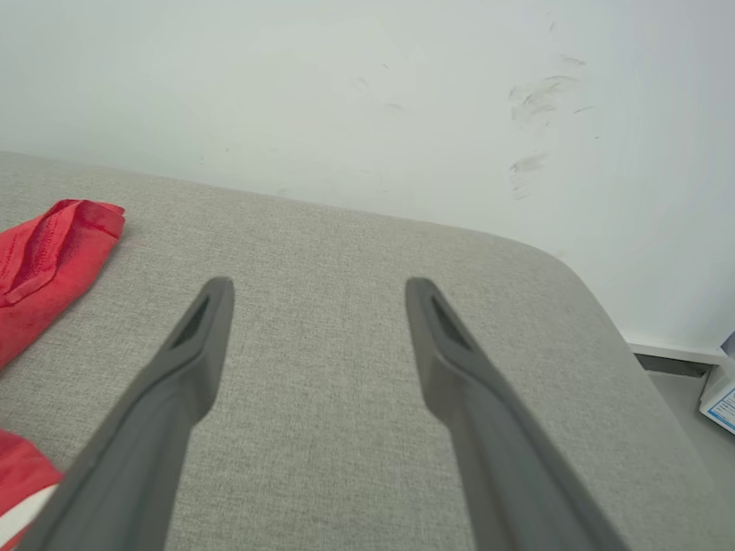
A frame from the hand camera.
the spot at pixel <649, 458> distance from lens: 31.1 centimetres.
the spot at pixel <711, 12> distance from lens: 54.7 centimetres.
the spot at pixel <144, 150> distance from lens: 62.3 centimetres.
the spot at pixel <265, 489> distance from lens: 22.3 centimetres.
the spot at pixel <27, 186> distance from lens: 37.9 centimetres.
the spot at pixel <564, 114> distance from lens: 61.5 centimetres.
